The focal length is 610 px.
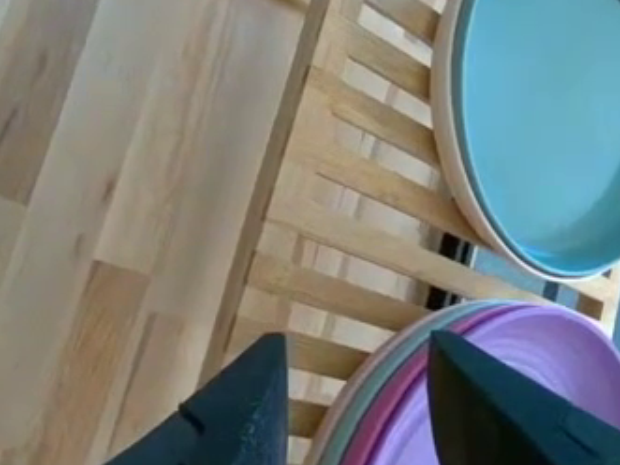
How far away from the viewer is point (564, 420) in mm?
71

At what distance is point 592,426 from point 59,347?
0.35 metres

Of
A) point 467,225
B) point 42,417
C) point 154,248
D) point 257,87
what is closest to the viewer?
point 467,225

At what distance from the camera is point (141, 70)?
0.39 metres

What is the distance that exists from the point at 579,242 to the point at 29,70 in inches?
12.90

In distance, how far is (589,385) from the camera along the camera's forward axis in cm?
29.0

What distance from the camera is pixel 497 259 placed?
0.32m

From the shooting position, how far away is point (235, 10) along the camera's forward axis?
1.379ft

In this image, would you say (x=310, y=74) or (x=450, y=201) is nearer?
(x=310, y=74)

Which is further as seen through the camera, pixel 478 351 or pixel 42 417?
pixel 42 417

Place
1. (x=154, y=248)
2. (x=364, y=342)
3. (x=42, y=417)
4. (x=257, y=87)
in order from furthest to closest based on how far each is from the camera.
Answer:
(x=257, y=87) → (x=154, y=248) → (x=42, y=417) → (x=364, y=342)

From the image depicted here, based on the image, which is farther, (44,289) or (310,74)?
(44,289)

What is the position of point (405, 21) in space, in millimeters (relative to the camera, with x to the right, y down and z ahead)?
(44, -96, 281)

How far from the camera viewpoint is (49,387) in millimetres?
356

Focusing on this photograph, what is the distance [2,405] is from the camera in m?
0.34

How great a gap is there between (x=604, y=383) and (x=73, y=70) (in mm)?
338

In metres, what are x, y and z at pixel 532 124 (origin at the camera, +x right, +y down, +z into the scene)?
(0.120, -0.057, 0.328)

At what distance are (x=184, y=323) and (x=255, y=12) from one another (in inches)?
8.69

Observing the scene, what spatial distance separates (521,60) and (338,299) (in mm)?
165

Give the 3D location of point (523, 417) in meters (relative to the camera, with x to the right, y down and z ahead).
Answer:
(0.026, 0.022, 0.072)

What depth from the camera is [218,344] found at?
240mm

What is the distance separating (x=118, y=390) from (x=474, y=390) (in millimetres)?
338

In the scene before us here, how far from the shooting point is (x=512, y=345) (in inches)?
10.17
